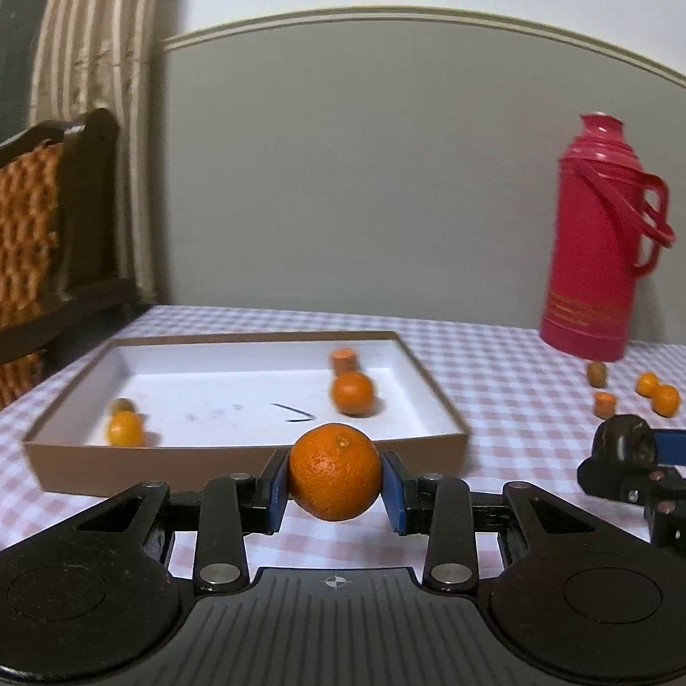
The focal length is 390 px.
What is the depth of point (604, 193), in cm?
39.5
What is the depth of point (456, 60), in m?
0.495
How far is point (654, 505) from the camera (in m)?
0.106
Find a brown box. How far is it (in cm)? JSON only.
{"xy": [214, 399], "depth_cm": 38.0}
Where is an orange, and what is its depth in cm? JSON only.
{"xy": [334, 470], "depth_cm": 13.0}
